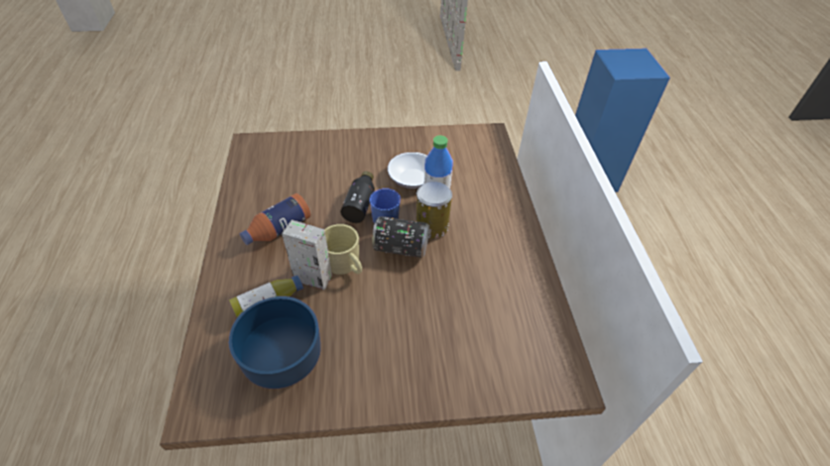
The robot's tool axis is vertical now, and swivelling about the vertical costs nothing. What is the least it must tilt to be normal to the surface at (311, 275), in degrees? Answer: 90 degrees
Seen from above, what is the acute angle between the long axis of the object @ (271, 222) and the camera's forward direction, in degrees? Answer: 45 degrees
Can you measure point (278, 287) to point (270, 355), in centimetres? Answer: 13.1 centimetres
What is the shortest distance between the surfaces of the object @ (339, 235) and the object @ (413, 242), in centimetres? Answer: 2.9 centimetres
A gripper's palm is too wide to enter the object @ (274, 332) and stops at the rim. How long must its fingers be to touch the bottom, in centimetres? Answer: 5.8 centimetres
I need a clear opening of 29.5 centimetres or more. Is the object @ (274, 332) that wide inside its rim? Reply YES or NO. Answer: NO
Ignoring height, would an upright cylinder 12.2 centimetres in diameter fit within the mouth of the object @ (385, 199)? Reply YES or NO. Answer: NO
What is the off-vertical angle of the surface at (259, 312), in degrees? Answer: 3 degrees
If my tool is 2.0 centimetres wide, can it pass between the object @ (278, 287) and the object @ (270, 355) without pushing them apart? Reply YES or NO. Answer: NO
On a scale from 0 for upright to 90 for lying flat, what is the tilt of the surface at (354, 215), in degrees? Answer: 0 degrees
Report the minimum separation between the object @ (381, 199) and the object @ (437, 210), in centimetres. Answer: 3.9 centimetres
